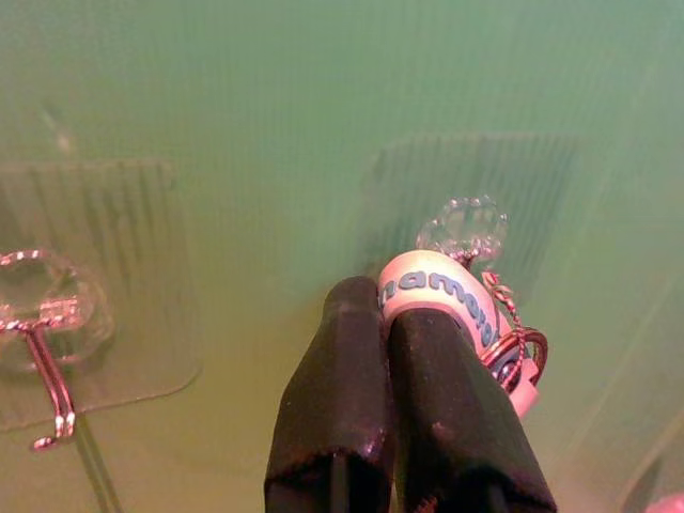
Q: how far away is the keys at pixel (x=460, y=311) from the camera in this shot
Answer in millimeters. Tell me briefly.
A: That's 92 mm.
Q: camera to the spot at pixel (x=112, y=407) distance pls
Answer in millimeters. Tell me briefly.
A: Somewhere near 101 mm.
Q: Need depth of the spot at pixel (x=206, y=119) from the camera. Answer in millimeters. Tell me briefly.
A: Looks like 75 mm.
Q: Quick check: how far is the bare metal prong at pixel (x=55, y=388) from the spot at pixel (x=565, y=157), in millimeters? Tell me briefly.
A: Roughly 127 mm in a straight line.
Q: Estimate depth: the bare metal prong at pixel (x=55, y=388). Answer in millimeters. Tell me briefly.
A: Its depth is about 92 mm.
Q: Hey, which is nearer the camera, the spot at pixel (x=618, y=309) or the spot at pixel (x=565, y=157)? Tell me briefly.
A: Looks like the spot at pixel (x=565, y=157).
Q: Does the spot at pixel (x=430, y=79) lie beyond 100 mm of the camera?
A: no
